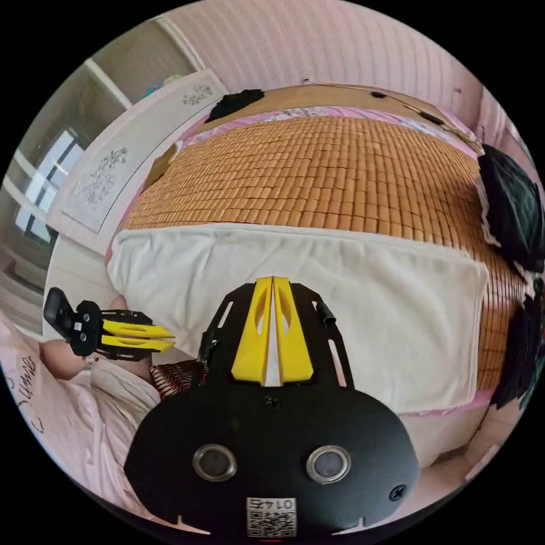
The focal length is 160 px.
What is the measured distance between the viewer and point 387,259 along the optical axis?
22.7 centimetres

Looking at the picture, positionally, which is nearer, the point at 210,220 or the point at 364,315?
the point at 364,315

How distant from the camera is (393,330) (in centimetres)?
19.6

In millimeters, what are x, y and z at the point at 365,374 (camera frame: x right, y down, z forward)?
(138, 146, 191)

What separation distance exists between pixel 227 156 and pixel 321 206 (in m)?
0.46

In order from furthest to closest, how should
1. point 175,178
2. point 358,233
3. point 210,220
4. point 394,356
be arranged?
point 175,178, point 210,220, point 358,233, point 394,356

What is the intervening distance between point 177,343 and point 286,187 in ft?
1.43

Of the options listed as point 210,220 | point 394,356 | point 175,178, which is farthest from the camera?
point 175,178

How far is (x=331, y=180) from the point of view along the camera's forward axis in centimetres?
31.5

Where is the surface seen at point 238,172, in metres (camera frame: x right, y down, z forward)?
(-0.110, -0.332, 0.434)

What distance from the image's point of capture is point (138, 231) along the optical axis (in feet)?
1.43

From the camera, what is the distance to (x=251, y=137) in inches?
19.84

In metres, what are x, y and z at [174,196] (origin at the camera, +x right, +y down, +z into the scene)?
(-0.404, -0.330, 0.525)

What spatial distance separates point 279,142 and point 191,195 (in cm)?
35.8

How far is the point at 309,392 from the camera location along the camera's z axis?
0.05m

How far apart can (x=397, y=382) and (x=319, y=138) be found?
0.65 metres

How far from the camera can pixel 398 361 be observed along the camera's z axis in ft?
0.59

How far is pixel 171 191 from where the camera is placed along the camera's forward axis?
556 mm

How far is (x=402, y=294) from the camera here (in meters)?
0.20

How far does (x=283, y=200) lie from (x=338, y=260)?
0.19 metres

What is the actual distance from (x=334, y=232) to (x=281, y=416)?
28.2 cm
